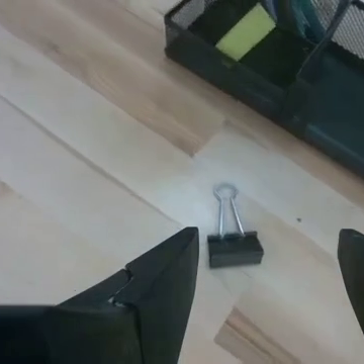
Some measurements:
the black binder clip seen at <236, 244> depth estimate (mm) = 206
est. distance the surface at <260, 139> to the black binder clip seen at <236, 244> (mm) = 85
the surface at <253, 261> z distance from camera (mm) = 203
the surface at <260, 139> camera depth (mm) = 244
